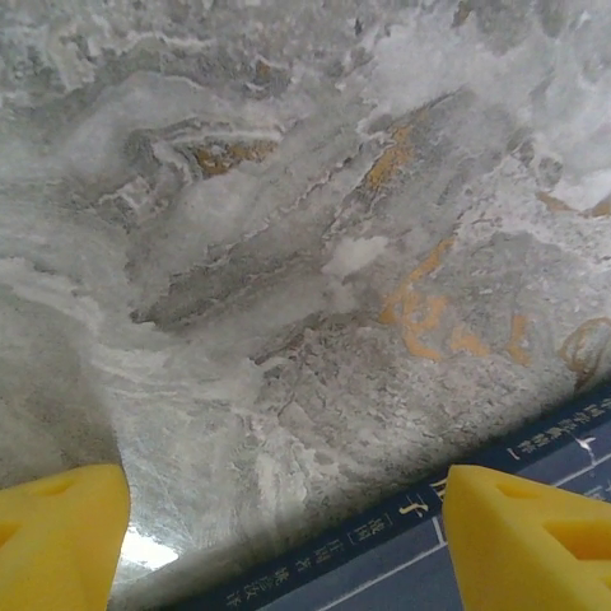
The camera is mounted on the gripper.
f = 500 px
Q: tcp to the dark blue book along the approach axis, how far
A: 1.8 centimeters
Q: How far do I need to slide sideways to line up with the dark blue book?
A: right 7.3 centimeters
